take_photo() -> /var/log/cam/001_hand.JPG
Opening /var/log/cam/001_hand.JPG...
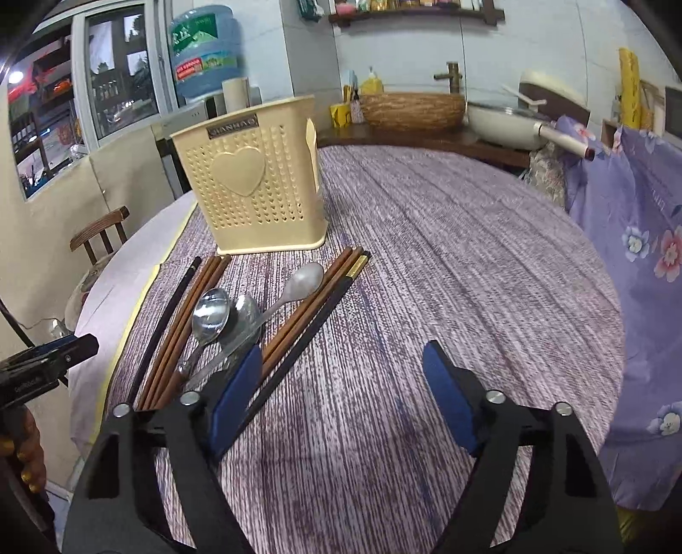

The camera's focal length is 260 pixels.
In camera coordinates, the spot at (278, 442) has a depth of 12.8 centimeters.
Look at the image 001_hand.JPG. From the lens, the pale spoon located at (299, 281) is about 20.8 centimeters away.
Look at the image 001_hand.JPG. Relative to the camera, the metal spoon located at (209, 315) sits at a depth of 18.9 centimeters.
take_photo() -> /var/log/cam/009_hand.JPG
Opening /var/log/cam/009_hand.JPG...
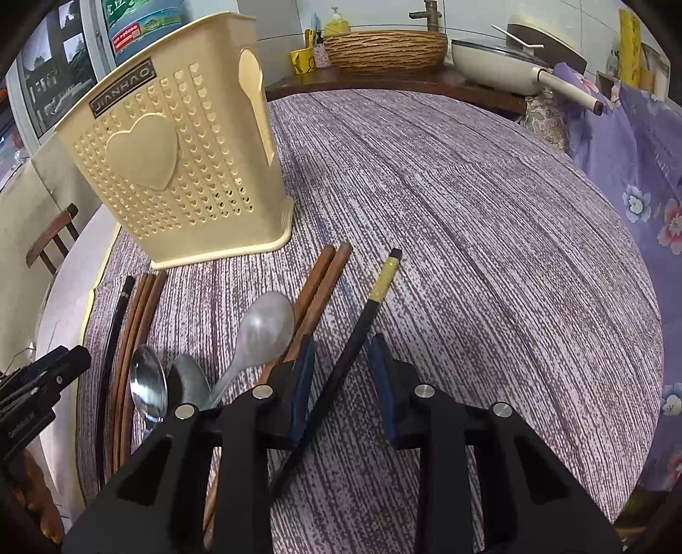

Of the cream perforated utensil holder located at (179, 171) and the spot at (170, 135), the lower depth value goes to the spot at (170, 135).
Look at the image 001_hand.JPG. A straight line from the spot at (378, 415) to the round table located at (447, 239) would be 19.9 centimeters long.
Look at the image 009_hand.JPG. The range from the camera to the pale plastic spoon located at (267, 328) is 12.1 centimeters.
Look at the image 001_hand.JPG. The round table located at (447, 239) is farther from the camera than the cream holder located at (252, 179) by 3.8 centimeters.
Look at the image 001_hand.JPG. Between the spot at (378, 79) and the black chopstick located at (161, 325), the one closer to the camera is the black chopstick located at (161, 325).
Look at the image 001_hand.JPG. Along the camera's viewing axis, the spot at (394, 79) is 91.9 centimeters out.
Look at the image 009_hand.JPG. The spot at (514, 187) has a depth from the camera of 20.1 centimeters.
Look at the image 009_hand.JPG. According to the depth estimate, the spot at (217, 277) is 17.2 centimeters from the camera.
